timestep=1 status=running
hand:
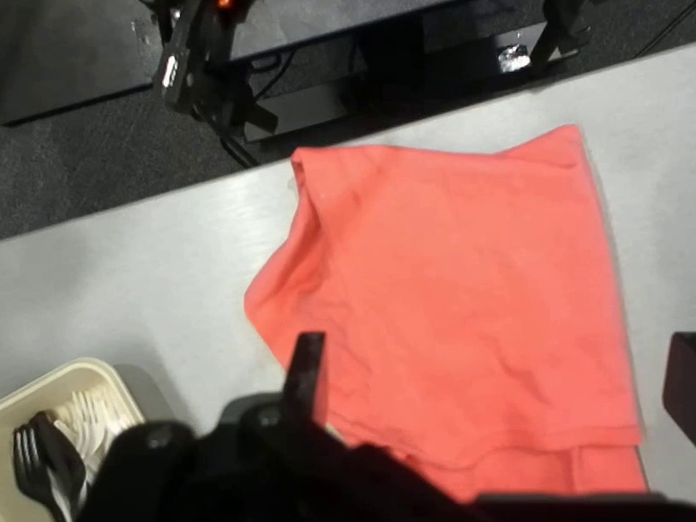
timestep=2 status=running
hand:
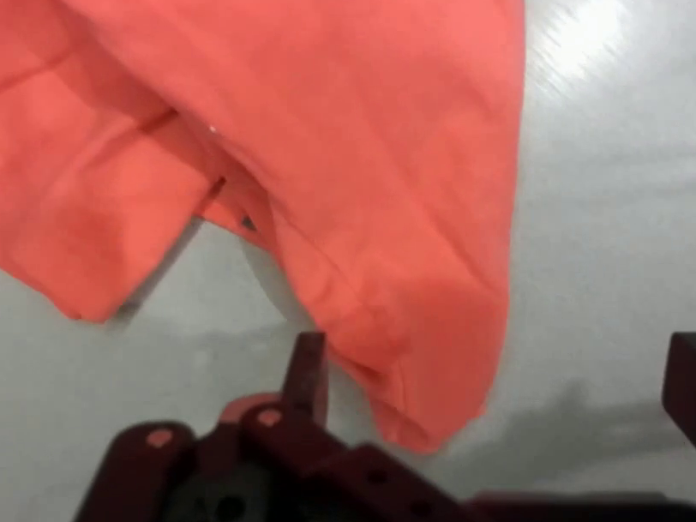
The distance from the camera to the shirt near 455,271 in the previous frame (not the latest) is 419 mm.
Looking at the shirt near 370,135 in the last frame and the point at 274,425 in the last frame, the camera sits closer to the point at 274,425 in the last frame.
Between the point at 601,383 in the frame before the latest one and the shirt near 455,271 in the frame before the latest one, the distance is 128 mm.
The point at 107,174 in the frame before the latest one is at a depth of 1312 mm.
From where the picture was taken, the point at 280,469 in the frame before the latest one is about 102 mm away.
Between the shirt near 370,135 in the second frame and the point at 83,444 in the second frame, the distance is 206 mm.
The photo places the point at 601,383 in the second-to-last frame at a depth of 425 mm.
